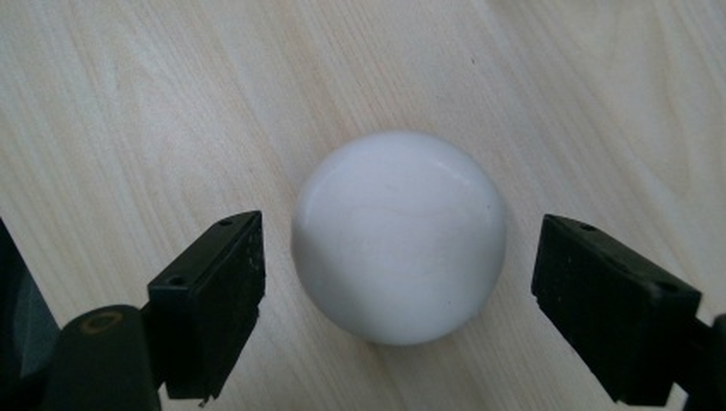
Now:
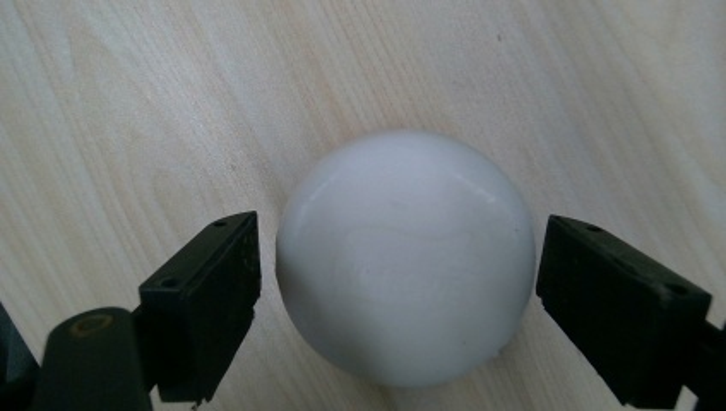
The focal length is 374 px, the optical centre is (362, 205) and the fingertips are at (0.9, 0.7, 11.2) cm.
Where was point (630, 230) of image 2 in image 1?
[592, 219]
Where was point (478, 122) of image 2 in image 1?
[458, 129]
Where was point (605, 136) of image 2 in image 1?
[564, 139]
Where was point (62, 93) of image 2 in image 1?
[106, 109]
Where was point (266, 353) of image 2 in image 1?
[277, 334]
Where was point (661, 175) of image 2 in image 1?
[614, 172]
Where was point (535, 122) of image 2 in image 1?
[505, 129]
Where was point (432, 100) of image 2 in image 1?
[419, 112]
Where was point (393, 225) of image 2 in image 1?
[388, 204]
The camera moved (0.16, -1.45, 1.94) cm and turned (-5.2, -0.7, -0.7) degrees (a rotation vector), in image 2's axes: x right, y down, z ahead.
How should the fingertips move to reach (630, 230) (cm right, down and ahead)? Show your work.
Match in image 1: (592, 219)
Lens distortion: small
Without the rotation = (592, 219) rotated by (5.2, 0.7, 0.7) degrees = (598, 188)
Shift in y = 188 - 230 = -42 px
Pixels from centre = 188 - 205 = -17 px
Depth = (focal length × move down - pixels from centre × move ahead) / shift = (374 × (-1.45) - (-17) × 1.94) / (-42) = (-542.3 - (-32.98)) / (-42) = -509.32 / (-42) = 12.1 cm
Right of the camera = (x - centre x) × depth / focal length = (630 - 362) × 12.1 / 374 = 8.7 cm
Down from the camera = (y - centre y) × depth / focal length = (230 - 205) × 12.1 / 374 = 0.8 cm
From the fingertips = (right, down, depth) - fingertips = (8.7, 0.8, 12.1) - (0.9, 0.7, 11.2) = (7.8, 0.1, 0.9) cm
Between the fingers? no
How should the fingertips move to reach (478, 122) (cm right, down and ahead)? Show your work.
Match in image 1: (458, 129)
Lens distortion: small
Without the rotation = (458, 129) rotated by (5.2, 0.7, 0.7) degrees = (466, 94)
Shift in y = 94 - 122 = -28 px
Pixels from centre = 94 - 205 = -111 px
Depth = (focal length × move down - pixels from centre × move ahead) / shift = (374 × (-1.45) - (-111) × 1.94) / (-28) = (-542.3 - (-215.34)) / (-28) = -326.96 / (-28) = 11.7 cm
Right of the camera = (x - centre x) × depth / focal length = (478 - 362) × 11.7 / 374 = 3.6 cm
Down from the camera = (y - centre y) × depth / focal length = (122 - 205) × 11.7 / 374 = -2.6 cm
From the fingertips = (right, down, depth) - fingertips = (3.6, -2.6, 11.7) - (0.9, 0.7, 11.2) = (2.7, -3.3, 0.5) cm
Between the fingers? no
